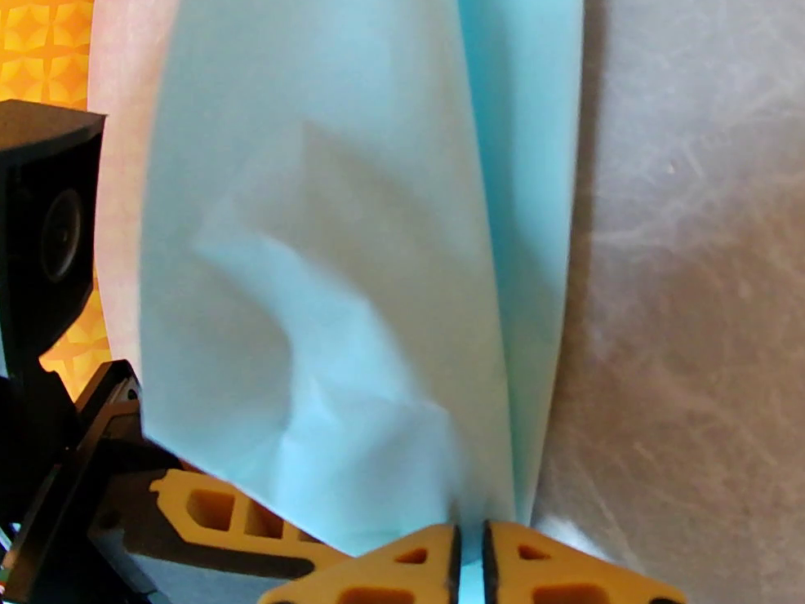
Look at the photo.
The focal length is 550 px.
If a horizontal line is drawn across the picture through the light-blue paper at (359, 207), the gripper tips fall below it.
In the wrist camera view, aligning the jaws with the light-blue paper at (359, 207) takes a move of 0.016 m to the left and 0.056 m up.
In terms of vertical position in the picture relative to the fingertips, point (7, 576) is further down.
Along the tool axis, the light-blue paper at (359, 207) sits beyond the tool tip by 0.013 m.
